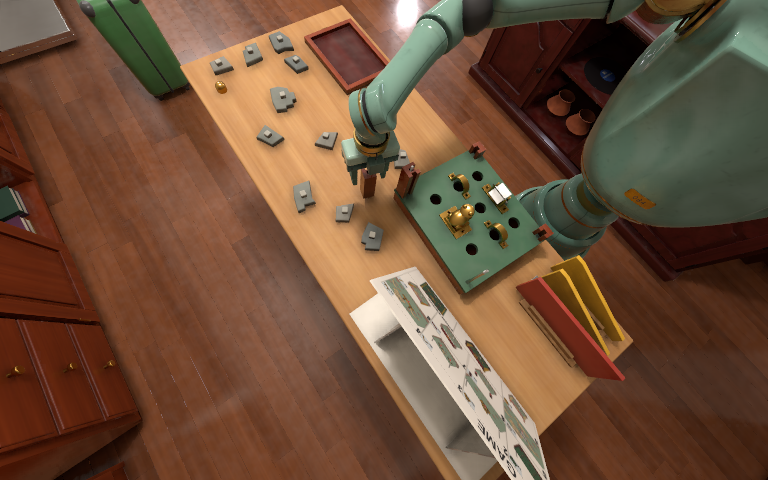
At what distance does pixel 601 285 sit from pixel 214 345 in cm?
193.0

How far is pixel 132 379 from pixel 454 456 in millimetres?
1374

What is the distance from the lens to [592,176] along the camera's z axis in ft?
2.367

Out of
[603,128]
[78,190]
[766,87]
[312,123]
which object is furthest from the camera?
[78,190]

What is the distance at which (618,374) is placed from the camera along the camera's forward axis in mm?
610

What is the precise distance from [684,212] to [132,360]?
75.13 inches

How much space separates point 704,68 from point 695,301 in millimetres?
1775

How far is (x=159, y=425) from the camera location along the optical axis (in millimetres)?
1246

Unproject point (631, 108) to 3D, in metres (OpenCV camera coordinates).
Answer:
(0.473, -0.251, 0.589)

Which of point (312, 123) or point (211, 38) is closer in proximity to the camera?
point (312, 123)

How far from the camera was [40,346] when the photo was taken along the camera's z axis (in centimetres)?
96.3

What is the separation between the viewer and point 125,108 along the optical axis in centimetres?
170.3

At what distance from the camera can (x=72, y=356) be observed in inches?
41.32

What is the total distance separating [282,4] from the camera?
207.4 centimetres

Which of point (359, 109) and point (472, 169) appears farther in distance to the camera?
point (472, 169)

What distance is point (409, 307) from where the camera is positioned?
20.35 inches

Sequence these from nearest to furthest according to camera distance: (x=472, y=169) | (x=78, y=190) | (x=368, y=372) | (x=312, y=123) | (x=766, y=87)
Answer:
1. (x=766, y=87)
2. (x=472, y=169)
3. (x=312, y=123)
4. (x=368, y=372)
5. (x=78, y=190)

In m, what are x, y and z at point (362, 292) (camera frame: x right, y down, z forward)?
(-0.050, 0.123, 0.720)

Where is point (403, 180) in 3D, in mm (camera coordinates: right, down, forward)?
(44, -134, 694)

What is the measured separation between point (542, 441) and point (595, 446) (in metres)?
0.246

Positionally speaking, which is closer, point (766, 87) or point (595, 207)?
point (766, 87)

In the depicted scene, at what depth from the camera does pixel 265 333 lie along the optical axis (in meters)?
1.396

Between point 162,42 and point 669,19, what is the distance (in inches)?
75.85
